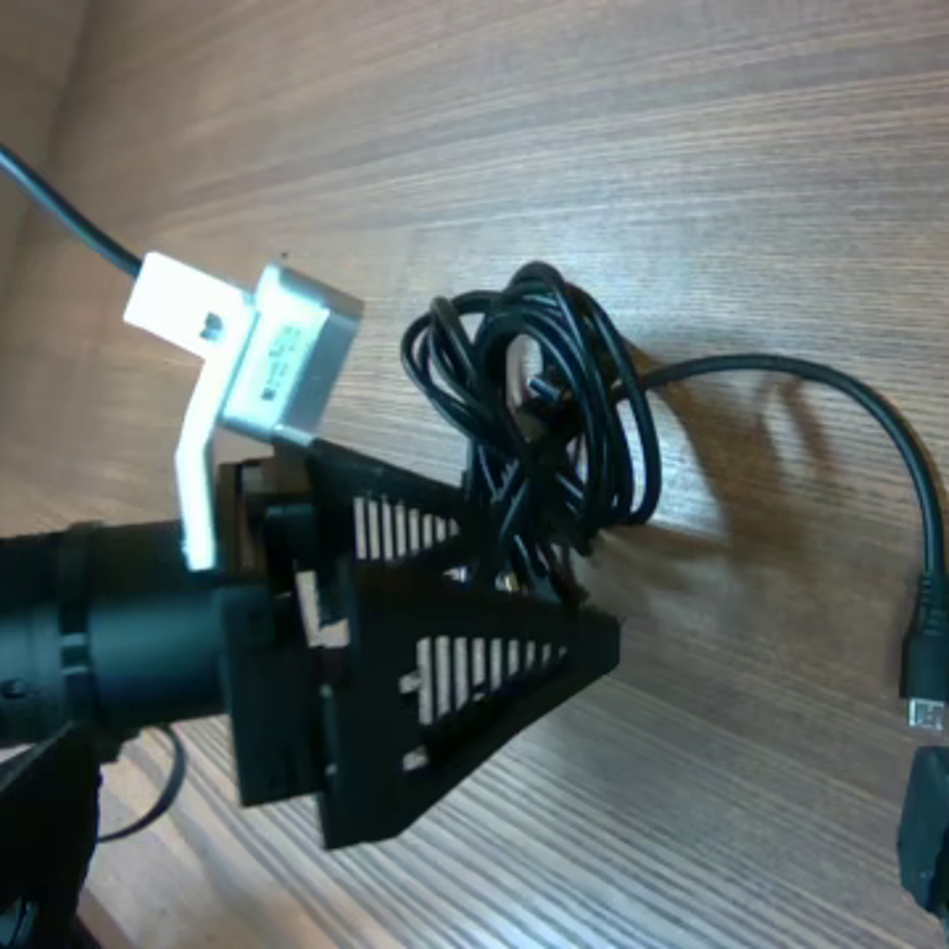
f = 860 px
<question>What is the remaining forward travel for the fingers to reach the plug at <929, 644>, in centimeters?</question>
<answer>13.0 centimeters</answer>
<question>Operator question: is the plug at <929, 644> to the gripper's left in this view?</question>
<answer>No</answer>
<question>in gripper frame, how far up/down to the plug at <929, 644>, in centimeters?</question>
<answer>Down: 7.5 centimeters</answer>
